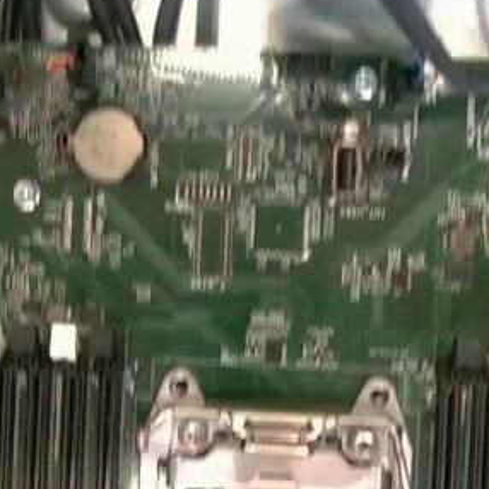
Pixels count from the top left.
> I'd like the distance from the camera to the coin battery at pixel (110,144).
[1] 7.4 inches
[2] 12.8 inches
1
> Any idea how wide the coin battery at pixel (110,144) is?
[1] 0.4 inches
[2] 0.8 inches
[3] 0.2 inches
2
